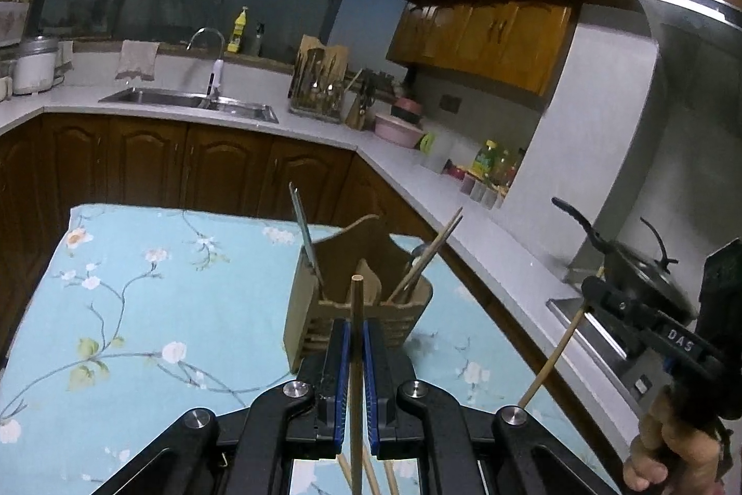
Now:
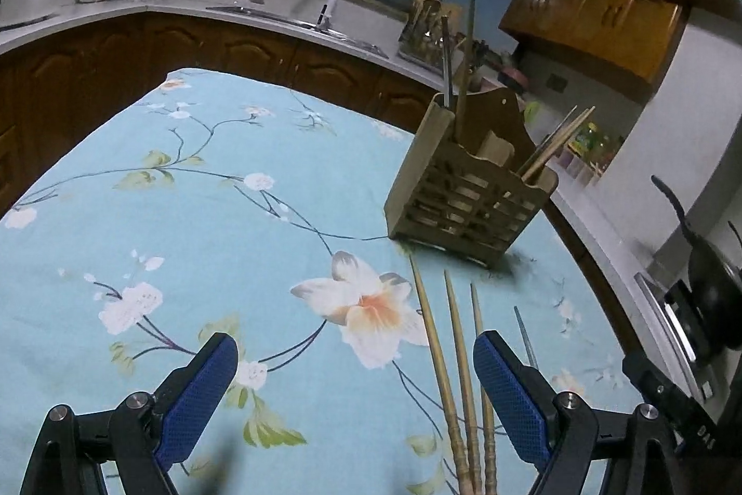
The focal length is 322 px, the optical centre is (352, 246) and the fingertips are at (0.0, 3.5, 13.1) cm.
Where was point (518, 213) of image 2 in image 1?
[400, 325]
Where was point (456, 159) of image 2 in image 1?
[327, 314]
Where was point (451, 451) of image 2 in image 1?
out of view
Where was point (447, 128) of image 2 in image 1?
[314, 291]
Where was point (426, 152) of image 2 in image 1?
[303, 305]
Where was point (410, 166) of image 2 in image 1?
[295, 306]
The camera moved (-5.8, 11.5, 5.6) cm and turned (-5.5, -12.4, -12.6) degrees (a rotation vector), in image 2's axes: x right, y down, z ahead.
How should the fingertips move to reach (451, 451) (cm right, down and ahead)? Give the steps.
Match in image 1: out of view, so can't triangulate
Estimated depth ≈ 17.5 cm
Right of the camera ≈ 6.6 cm
Down from the camera ≈ 13.7 cm
From the fingertips = (right, down, depth) - fingertips = (6.6, 13.7, 17.5) - (0.0, 3.5, 13.1) = (6.6, 10.2, 4.4) cm
Between the fingers? no
